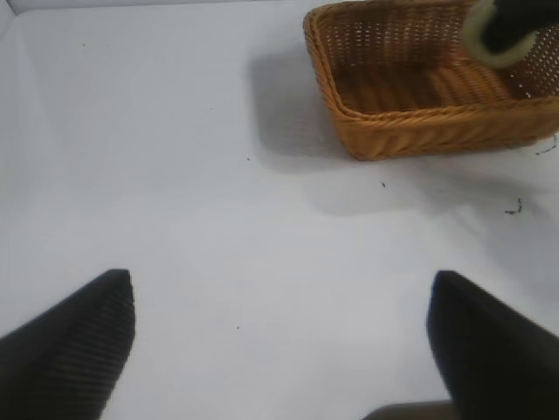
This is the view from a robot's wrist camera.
Question: At which pixel can you see the basket, and how far away, in millimeters?
Answer: (419, 115), 365 mm

Question: Under 230 mm from the camera, the spot at pixel (272, 259)? Answer yes or no.
Answer: no

